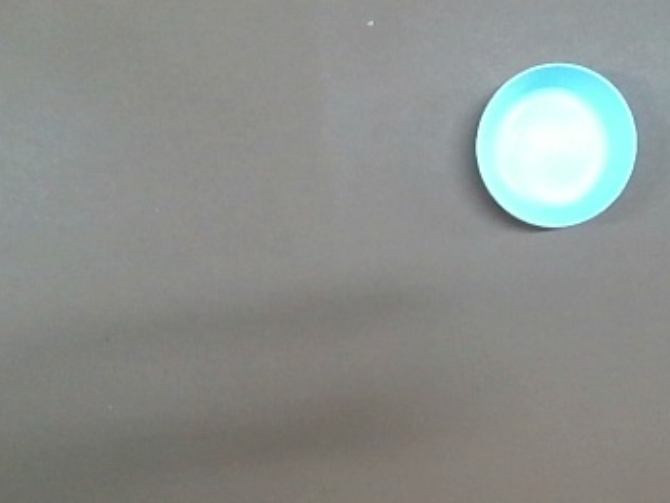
Q1. i need the depth for the point at (151, 347)
Measure in centimetres.
A1. ~66.5 centimeters

Q2. Checking: how far is the point at (266, 334) from my camera right now? Measure in centimetres.
A2. ~64.6 centimeters

Q3. Give the depth of the blue bowl at (557, 143) relative to the camera. Measure in centimetres.
A3. ~58.6 centimeters

Q4. What's the camera's distance to the point at (158, 405)? Measure in centimetres.
A4. ~66.8 centimeters

Q5. Could you work out the distance between the point at (35, 195) and the point at (615, 386)? Measure in centimetres.
A5. ~51.2 centimeters

